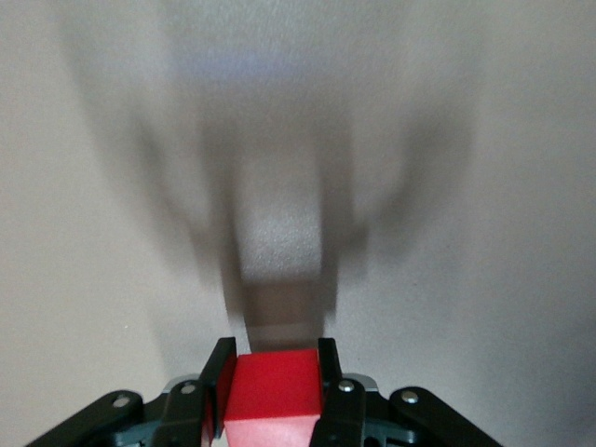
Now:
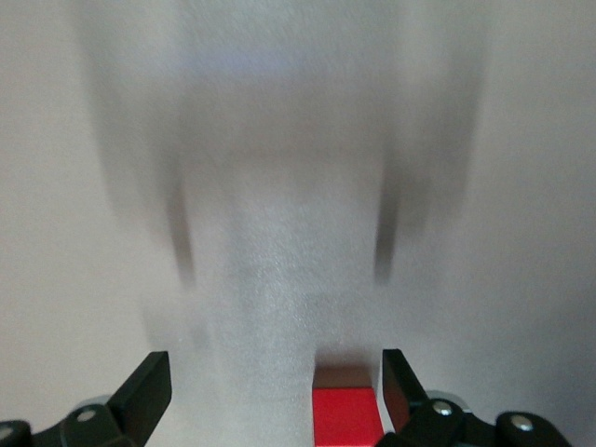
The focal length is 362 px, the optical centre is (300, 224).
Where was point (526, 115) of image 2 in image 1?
[501, 53]
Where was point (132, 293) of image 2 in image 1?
[67, 277]
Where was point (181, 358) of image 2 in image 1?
[129, 348]
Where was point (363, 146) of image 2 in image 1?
[311, 97]
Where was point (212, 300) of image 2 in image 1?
[157, 282]
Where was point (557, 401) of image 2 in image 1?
[549, 386]
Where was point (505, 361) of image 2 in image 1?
[489, 344]
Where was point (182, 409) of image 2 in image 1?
hidden
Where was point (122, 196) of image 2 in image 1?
[41, 165]
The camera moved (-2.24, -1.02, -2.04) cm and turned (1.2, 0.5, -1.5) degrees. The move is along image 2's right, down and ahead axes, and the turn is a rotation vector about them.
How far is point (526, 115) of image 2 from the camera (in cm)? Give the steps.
In image 1: (501, 53)
Lens distortion: small
With the camera's turn undone = (501, 53) rotated by (-1.2, -0.5, 1.5) degrees = (499, 68)
Disparity in y = 68 - 115 = -47 px
Pixels from centre = 68 - 224 = -156 px
Depth = (focal length × move down - pixels from centre × move ahead) / disparity = (362 × (-1.02) - (-156) × (-2.04)) / (-47) = (-369.24 - 318.24) / (-47) = -687.48 / (-47) = 14.6 cm
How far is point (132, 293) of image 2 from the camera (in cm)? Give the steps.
In image 1: (67, 277)
Lens distortion: small
With the camera's turn undone = (67, 277) rotated by (-1.2, -0.5, 1.5) degrees = (60, 279)
Disparity in x = 60 - 132 = -72 px
Pixels from centre = 60 - 300 = -240 px
Depth = (focal length × move right - pixels from centre × move ahead) / disparity = (362 × (-2.24) - (-240) × (-2.04)) / (-72) = (-810.88 - 489.6) / (-72) = -1300.48 / (-72) = 18.1 cm
